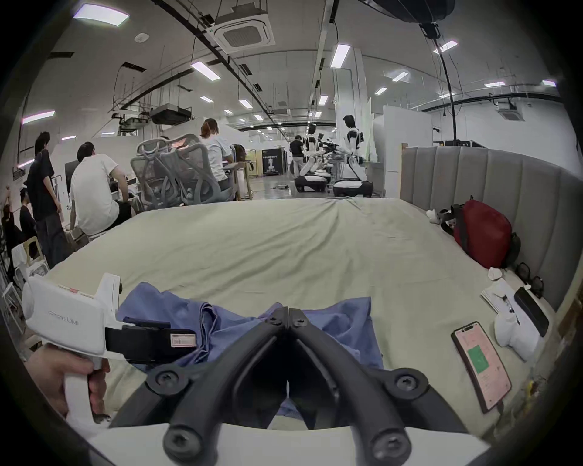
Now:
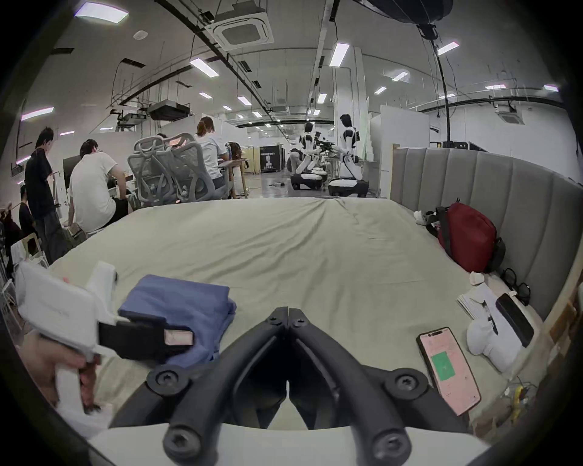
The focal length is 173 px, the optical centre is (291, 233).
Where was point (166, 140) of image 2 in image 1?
[170, 142]
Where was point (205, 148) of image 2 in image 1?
[210, 150]
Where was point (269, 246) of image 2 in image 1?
[288, 247]
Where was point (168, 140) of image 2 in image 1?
[172, 142]
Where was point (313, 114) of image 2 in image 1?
[314, 116]
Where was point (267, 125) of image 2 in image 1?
[268, 128]
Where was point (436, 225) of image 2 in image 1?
[450, 223]
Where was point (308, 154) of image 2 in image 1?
[311, 156]
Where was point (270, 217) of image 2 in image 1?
[283, 217]
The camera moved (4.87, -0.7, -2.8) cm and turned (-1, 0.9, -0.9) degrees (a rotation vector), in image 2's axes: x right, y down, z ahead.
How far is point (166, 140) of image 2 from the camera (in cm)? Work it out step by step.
Match in image 1: (170, 142)
Lens distortion: too large to triangulate
Depth ≈ 105.4 cm
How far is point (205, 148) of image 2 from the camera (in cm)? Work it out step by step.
Match in image 1: (210, 150)
Lens distortion: too large to triangulate
Depth ≈ 148.3 cm
